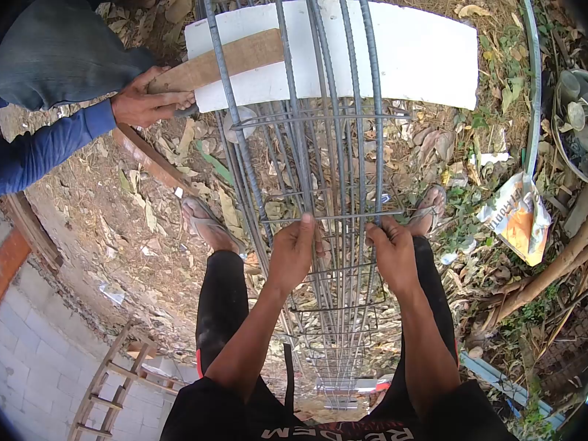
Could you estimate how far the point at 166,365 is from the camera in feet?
6.303

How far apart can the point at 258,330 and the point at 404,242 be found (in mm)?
260

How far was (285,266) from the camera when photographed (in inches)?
13.25

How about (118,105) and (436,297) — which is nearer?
(118,105)

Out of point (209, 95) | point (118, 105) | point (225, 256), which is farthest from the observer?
point (225, 256)

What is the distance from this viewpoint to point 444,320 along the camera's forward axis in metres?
0.359

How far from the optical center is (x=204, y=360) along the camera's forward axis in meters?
0.352

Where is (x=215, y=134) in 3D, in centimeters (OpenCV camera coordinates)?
(-20.0, -22.1, 52.7)

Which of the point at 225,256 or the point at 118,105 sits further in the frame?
the point at 225,256

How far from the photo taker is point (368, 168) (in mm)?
572

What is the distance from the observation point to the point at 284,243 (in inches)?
13.82

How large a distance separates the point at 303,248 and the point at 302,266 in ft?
0.089

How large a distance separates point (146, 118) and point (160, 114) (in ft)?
0.088

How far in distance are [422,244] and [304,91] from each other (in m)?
0.493

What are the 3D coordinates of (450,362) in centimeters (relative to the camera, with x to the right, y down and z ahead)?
(24.2, 22.0, 23.5)

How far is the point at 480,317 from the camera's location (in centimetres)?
75.3

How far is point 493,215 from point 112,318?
9.418 ft

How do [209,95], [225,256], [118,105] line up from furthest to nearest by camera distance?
[225,256] > [209,95] > [118,105]

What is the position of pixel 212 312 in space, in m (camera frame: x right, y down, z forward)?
(-0.183, 0.208, 0.460)

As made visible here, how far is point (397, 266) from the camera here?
300 millimetres

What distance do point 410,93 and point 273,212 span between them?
1.555 ft

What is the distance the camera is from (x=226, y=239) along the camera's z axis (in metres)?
0.712
